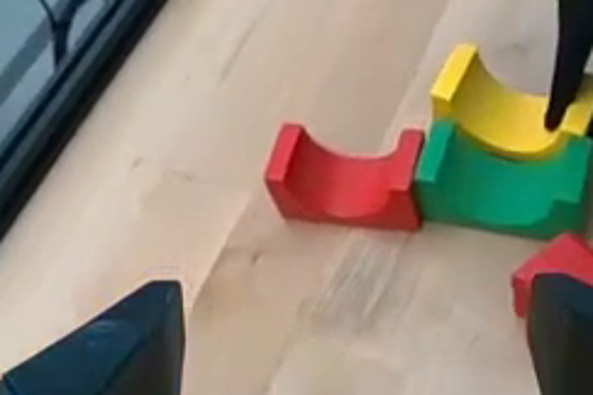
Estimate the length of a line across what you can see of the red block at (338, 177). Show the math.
True size ≈ 5.9 cm
Edge pixels: (264, 174), (413, 180)
Size in the image = √((413 - 264)² + (180 - 174)²) = 149 px
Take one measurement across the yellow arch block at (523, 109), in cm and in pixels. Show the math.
True size ≈ 6.0 cm
Edge pixels: (431, 86), (588, 126)
Size in the image = √((588 - 431)² + (126 - 86)²) = 162 px
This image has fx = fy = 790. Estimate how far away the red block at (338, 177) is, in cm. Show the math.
Distance from the camera = focal length · true size / size in the image = 790 · 5.9 / 149 = 31.3 cm
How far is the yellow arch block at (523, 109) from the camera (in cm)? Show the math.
Distance from the camera = focal length · true size / size in the image = 790 · 6.0 / 162 = 29.3 cm
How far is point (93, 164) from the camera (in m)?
0.390
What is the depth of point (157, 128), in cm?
39.3
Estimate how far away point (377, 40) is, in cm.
38.5
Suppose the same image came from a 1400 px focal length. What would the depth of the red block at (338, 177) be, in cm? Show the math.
Distance from the camera = focal length · true size / size in the image = 1400 · 5.9 / 149 = 55.4 cm
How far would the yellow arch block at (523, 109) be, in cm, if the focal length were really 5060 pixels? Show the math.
Distance from the camera = focal length · true size / size in the image = 5060 · 6.0 / 162 = 187.4 cm
